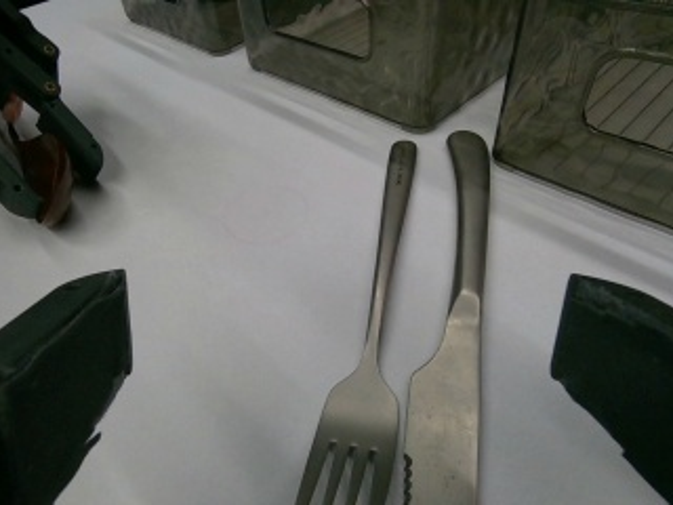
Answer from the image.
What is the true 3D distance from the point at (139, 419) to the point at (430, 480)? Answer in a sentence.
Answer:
The distance separating the point at (139, 419) and the point at (430, 480) is roughly 9.1 cm.
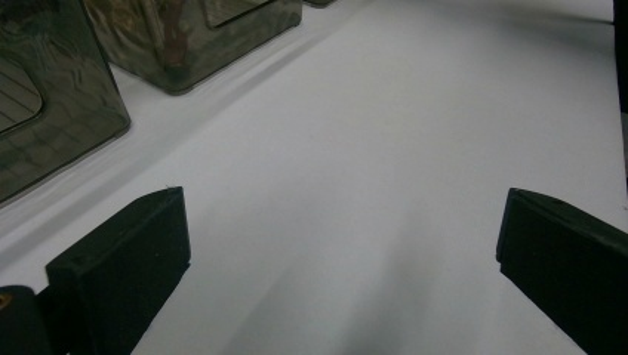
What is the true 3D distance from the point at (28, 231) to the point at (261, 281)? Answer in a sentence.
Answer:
The distance separating the point at (28, 231) and the point at (261, 281) is roughly 10.6 cm.
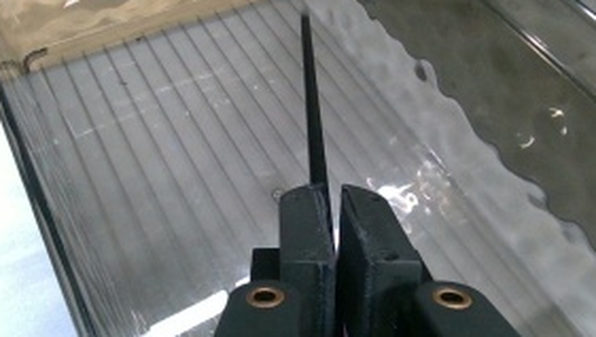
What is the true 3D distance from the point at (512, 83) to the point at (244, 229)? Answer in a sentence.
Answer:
The distance separating the point at (512, 83) and the point at (244, 229) is roughly 11.3 cm.
